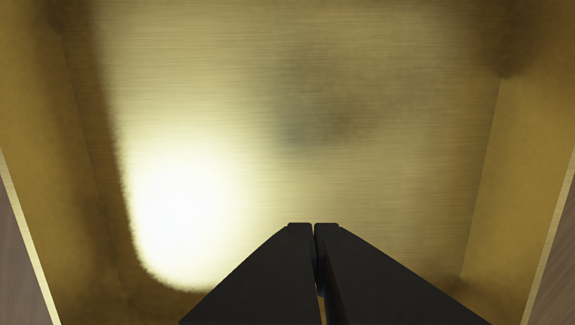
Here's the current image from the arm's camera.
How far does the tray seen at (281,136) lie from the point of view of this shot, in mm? Around 157 mm.
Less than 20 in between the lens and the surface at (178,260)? Yes.
